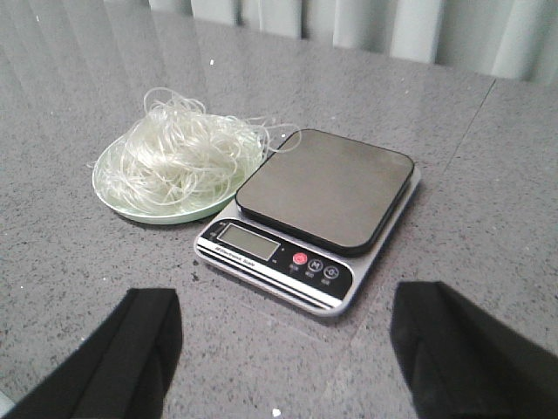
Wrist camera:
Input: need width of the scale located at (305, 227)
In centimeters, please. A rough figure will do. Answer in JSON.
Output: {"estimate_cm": 14}
